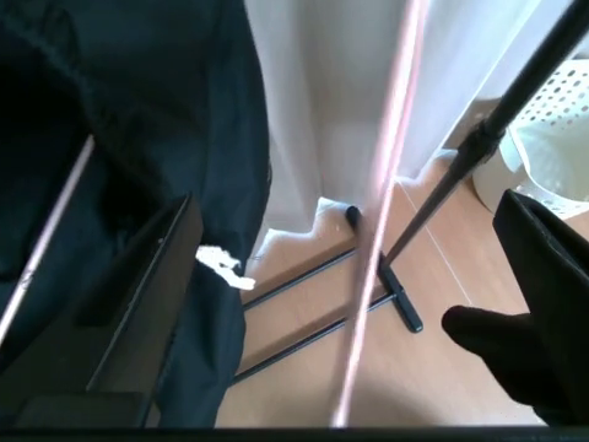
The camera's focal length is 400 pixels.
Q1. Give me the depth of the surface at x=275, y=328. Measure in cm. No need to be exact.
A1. 114 centimeters.

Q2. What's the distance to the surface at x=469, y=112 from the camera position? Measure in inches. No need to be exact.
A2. 40 inches.

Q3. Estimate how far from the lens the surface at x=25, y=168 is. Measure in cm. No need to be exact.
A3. 20 centimeters.

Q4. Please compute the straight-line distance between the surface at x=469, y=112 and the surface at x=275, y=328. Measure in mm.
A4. 780 millimeters.

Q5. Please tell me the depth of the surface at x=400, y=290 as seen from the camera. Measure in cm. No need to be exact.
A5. 111 centimeters.

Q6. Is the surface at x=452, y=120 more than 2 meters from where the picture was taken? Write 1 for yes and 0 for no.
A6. 0

